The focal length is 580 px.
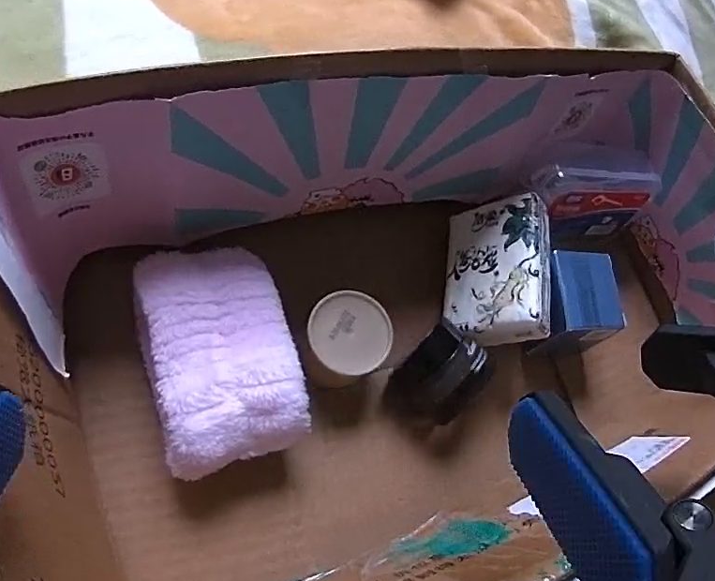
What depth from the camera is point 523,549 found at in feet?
0.574

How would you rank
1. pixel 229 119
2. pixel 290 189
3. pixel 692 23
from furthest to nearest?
pixel 692 23 → pixel 290 189 → pixel 229 119

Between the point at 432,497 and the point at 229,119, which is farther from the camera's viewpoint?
the point at 432,497

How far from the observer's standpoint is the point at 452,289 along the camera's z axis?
0.271 m

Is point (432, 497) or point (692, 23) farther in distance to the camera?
point (692, 23)

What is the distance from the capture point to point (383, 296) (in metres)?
0.272

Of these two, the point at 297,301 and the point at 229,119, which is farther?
the point at 297,301

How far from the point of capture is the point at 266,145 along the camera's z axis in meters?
0.214

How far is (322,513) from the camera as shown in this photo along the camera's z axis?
9.13 inches

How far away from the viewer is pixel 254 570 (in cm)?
21.6

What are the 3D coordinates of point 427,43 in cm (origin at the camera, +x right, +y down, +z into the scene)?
(4.5, -14.4, 32.4)

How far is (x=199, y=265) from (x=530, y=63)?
0.534 feet

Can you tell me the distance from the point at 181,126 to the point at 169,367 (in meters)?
0.088

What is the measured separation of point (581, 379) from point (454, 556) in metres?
0.136

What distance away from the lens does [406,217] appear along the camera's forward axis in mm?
290

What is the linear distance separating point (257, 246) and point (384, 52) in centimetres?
10.8

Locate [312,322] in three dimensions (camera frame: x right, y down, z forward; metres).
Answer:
(-0.019, 0.014, 0.248)

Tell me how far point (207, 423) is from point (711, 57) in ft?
1.640

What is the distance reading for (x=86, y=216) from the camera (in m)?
0.214

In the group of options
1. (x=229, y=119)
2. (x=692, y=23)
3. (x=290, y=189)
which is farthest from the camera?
(x=692, y=23)

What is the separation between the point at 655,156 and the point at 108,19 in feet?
1.036

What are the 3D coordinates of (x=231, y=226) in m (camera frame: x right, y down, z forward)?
(-0.056, -0.028, 0.255)

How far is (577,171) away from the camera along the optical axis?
0.278 metres
